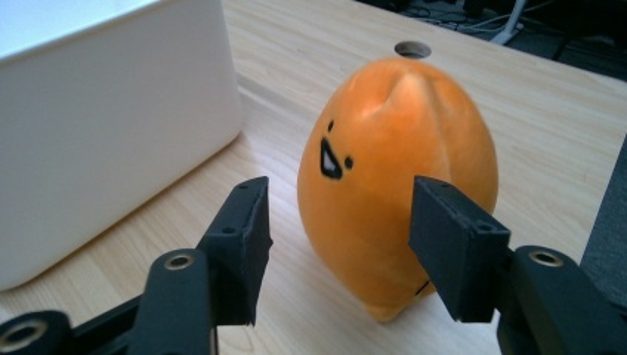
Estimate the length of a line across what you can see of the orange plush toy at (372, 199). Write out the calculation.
Physical span ≈ 10.8 cm
Edges: (315, 250), (476, 108)
Span in pixels = √((476 − 315)² + (250 − 108)²) = 215 px
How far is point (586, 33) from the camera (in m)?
1.71
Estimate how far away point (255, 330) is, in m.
0.21
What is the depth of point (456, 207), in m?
0.08
